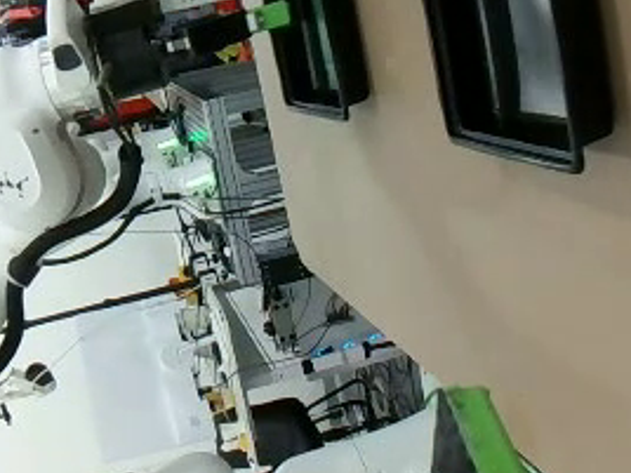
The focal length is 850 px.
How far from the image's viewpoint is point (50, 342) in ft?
9.795

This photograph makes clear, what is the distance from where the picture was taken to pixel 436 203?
612 mm

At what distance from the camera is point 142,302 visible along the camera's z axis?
2822 millimetres

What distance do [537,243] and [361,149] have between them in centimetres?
29.5

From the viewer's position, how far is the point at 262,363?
3050 millimetres

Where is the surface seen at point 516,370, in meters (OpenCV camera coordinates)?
(0.133, 0.088, 0.546)

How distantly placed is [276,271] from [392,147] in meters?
2.061

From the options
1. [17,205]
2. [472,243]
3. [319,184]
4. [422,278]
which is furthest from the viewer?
[319,184]

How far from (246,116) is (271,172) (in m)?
0.250

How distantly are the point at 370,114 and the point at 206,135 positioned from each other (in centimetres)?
198.6

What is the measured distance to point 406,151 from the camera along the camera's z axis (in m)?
0.645

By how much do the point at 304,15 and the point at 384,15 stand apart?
6.37 inches

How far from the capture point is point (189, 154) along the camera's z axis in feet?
9.606

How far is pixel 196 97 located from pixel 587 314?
235.6 centimetres

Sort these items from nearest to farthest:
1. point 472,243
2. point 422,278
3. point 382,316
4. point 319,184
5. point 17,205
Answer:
point 472,243
point 422,278
point 17,205
point 382,316
point 319,184

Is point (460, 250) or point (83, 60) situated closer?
point (460, 250)

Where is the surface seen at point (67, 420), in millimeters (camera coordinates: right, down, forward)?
(-916, 693, 3038)

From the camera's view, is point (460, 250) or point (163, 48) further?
point (163, 48)

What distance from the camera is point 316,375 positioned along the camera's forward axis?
2.951m

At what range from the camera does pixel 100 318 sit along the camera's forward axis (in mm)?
2766

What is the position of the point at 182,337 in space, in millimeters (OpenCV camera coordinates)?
(-435, 335, 2772)

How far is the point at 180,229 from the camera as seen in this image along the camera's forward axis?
10.199ft

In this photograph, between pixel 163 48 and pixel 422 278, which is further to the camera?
pixel 163 48
